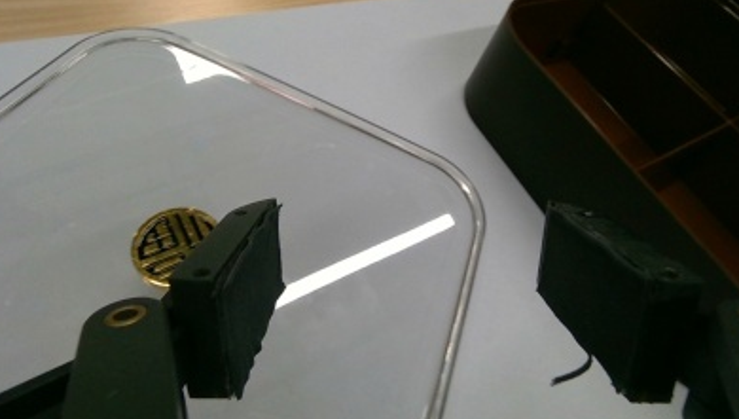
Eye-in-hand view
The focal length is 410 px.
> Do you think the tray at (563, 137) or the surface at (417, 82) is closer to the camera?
tray at (563, 137)
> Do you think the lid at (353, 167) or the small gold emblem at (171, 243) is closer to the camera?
small gold emblem
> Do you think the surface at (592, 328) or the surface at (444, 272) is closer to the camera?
surface at (592, 328)
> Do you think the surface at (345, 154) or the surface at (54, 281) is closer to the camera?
surface at (54, 281)
